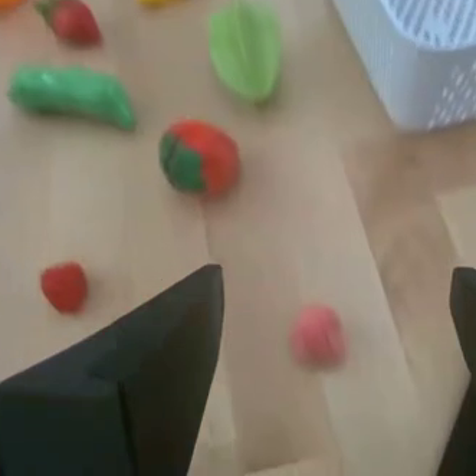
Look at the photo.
> Which direction, right or left, do you sweep the small red fruit near [62, 281] to get it closer to the gripper, as the camera sees it?
right
> After turning this image 90 degrees to the left, is the small red fruit near [62, 281] in the bottom or top half?
bottom
